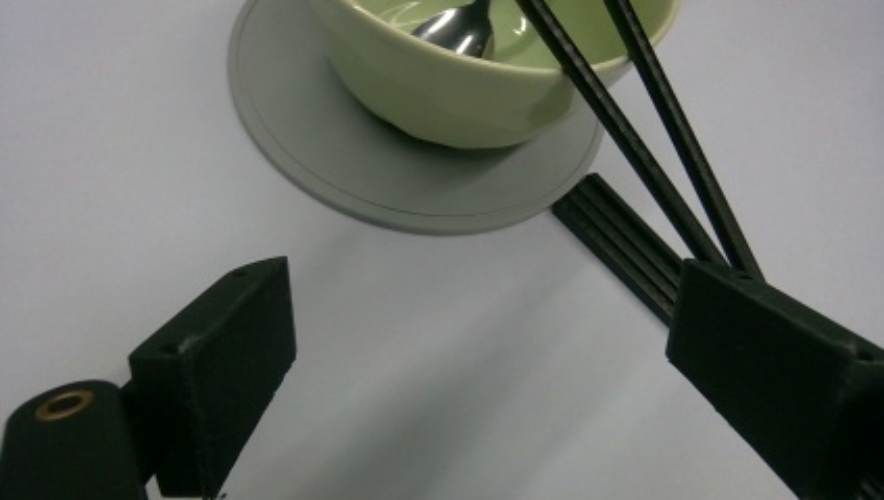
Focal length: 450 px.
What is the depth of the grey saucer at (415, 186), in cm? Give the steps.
Actual size ≈ 13.6 cm
Edges: (229, 70), (560, 196)
Size in pixels = √((560 − 229)² + (196 − 70)²) = 354 px
Depth = focal length × actual size ÷ size in pixels = 450 × 13.6 ÷ 354 = 17.3 cm
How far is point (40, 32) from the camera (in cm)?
16.9
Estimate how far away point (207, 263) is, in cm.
14.5
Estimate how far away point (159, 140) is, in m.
0.159
